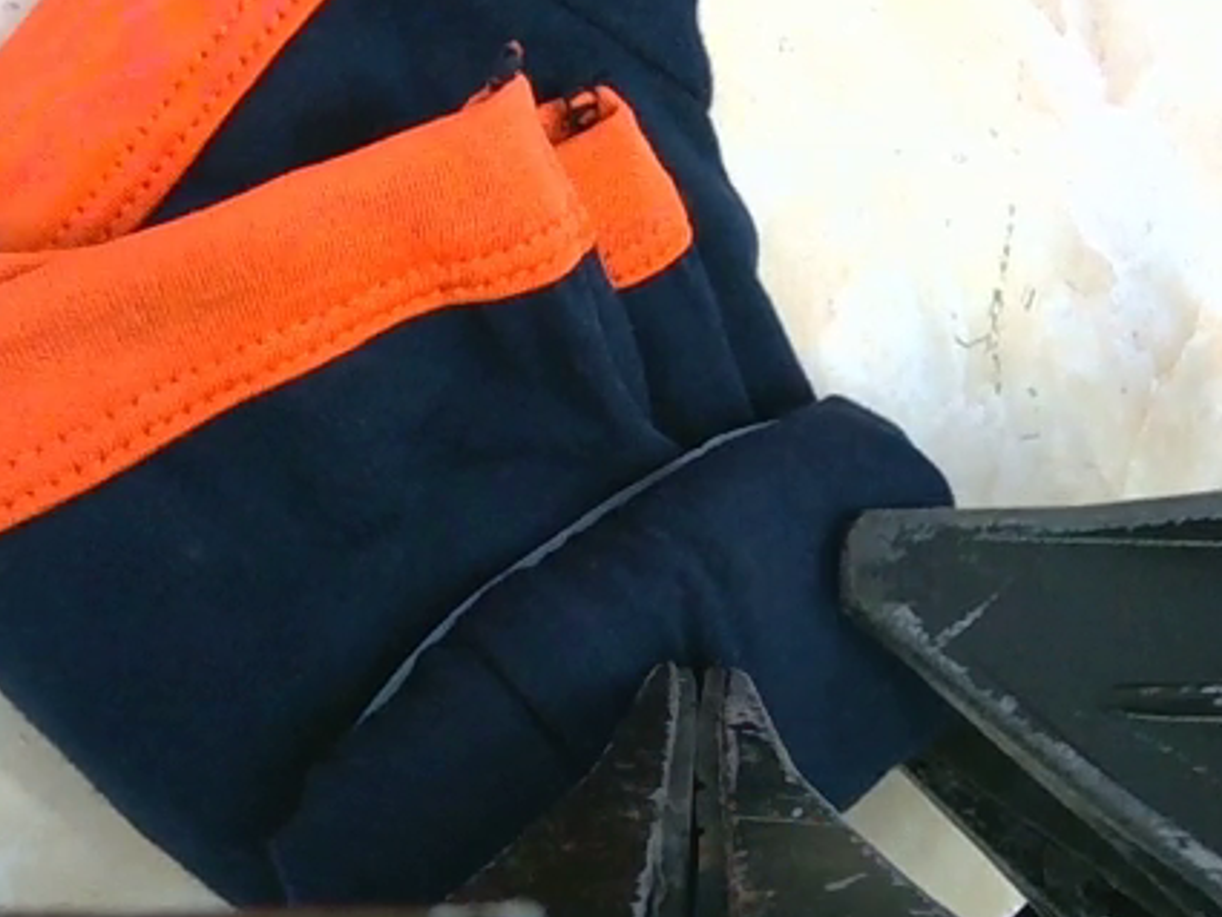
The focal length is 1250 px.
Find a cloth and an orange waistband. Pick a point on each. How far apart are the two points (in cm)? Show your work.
Cloth: pixel (274, 369), depth ≈ 12.1 cm
Orange waistband: pixel (10, 337), depth ≈ 10.7 cm
Offset in the image plane ≈ 1.9 cm
Depth offset = 12.1 - 10.7 = 1.4 cm
Total distance = √(offset in the image plane² + depth offset²) = √(1.9² + 1.4²) = 2.4 cm
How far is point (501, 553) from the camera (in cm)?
14.1
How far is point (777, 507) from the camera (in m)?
0.15
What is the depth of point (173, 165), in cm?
12.3
